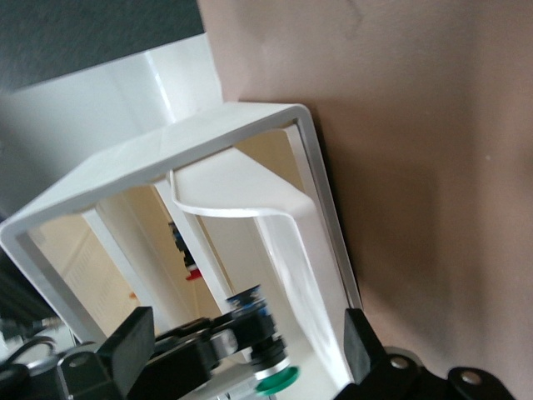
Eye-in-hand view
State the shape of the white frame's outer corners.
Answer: Rounded
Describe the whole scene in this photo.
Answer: A white, box-like frame with an open front and dividers inside stands against a brownish surface. Black gripper parts reach in from the bottom edge, close to a dark fitting with a green end. A similar dark piece with a red end is visible further inside the frame.
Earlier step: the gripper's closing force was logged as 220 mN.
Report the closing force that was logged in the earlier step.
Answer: The logged closing force was 220 mN.
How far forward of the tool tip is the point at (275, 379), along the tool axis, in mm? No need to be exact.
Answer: 80 mm
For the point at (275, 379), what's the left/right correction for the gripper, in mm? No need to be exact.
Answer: 15 mm right
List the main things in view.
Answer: White frame, black gripper parts, green-ended fitting, red-ended piece, brownish surface
